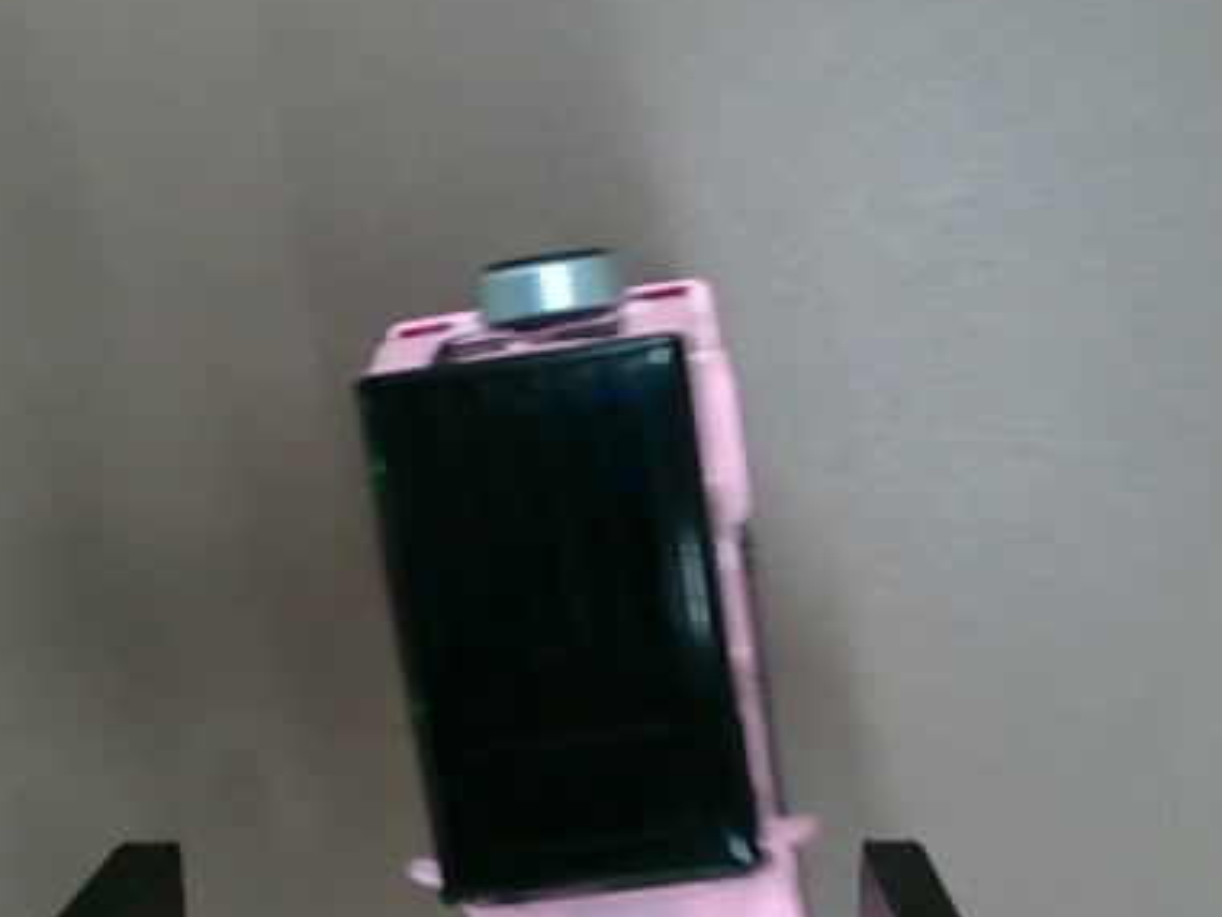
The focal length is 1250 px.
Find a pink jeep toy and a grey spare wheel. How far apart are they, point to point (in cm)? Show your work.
Pink jeep toy: pixel (599, 728), depth ~ 16.1 cm
Grey spare wheel: pixel (548, 284), depth ~ 16.9 cm
Gap across the image ~ 5.8 cm
Depth gap = 16.9 - 16.1 = 0.8 cm
Distance = sqrt(gap across the image**2 + depth gap**2) = sqrt(5.8**2 + 0.8**2) = 5.9 cm
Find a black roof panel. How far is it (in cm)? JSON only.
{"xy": [564, 619], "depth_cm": 15.9}
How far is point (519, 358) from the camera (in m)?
0.156
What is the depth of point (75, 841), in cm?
21.6
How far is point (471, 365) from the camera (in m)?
0.157
